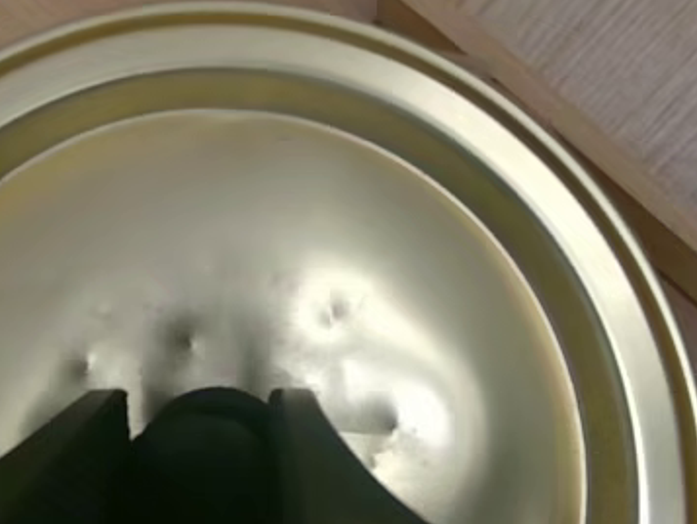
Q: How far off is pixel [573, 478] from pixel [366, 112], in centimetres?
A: That's roughly 7.6cm.
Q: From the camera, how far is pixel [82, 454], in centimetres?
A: The camera is 10.1cm from pixel [82, 454].
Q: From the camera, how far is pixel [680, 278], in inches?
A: About 8.2in from the camera.
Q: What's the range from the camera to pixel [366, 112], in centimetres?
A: The camera is 14.1cm from pixel [366, 112].
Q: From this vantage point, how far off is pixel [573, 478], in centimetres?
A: 14.1cm from the camera.
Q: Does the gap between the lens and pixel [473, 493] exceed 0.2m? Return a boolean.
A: False
